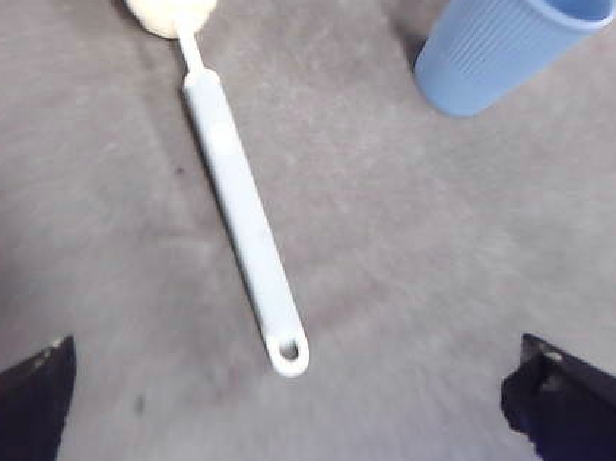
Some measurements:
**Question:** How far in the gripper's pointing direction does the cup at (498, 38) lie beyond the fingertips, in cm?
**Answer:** approx. 26.0cm

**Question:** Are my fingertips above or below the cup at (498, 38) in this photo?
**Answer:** below

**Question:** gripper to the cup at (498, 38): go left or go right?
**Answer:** right

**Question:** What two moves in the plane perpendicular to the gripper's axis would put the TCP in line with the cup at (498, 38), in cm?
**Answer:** 11.0cm right; 4.0cm up

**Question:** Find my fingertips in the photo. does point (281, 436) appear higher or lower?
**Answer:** lower

